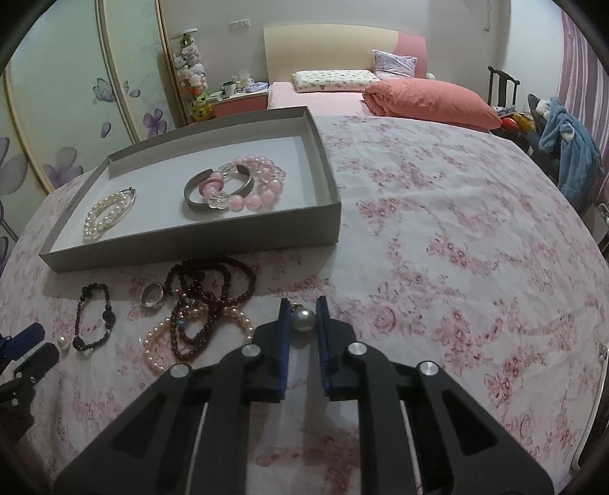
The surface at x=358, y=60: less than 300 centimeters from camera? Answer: yep
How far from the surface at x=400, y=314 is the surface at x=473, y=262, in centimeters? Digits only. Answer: 7.7
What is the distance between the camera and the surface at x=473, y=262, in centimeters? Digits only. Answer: 14.0
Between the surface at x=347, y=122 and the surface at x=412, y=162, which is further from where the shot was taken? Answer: surface at x=347, y=122
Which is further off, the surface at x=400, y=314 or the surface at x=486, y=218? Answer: surface at x=486, y=218
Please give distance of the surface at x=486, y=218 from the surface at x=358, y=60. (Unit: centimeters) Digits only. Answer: 213.2
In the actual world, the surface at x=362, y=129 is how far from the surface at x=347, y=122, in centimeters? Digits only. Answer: 3.1
